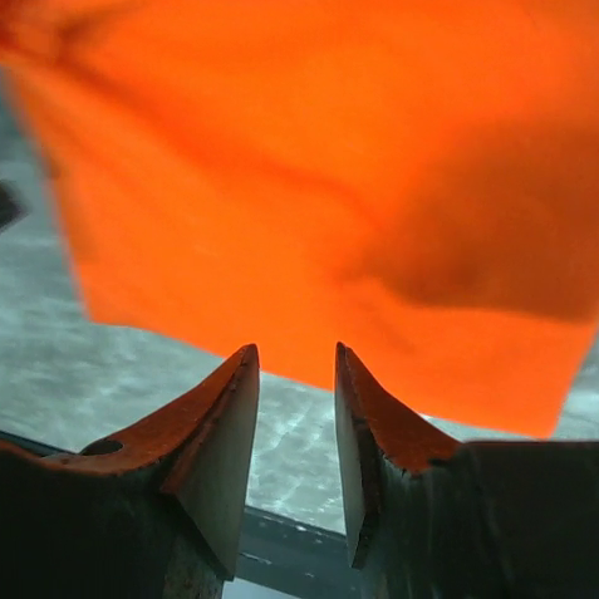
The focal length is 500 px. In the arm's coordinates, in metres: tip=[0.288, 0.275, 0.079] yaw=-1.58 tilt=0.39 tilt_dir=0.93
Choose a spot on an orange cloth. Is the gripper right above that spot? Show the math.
Orange cloth: at (412, 178)
Spot straight below the gripper: (336, 278)
Error right in the picture: about 0.024 m
Error up in the picture: about 0.041 m
Picture right, in the arm's axes = (cos(yaw), sin(yaw)) = (cos(-1.58), sin(-1.58)) = (-0.009, -1.000)
Picture up, in the arm's axes = (-sin(yaw), cos(yaw)) = (1.000, -0.009)
Move = error right * picture right + error up * picture up = 0.024 * (-0.009, -1.000) + 0.041 * (1.000, -0.009) = (0.041, -0.024) m
Goal = tip + move = (0.288, 0.275) + (0.041, -0.024) = (0.329, 0.251) m
Distance to move = sqrt(0.041^2 + (-0.024)^2) = 0.048 m
Lined up (within 0.02 m)? 0.048 >= 0.02, so no
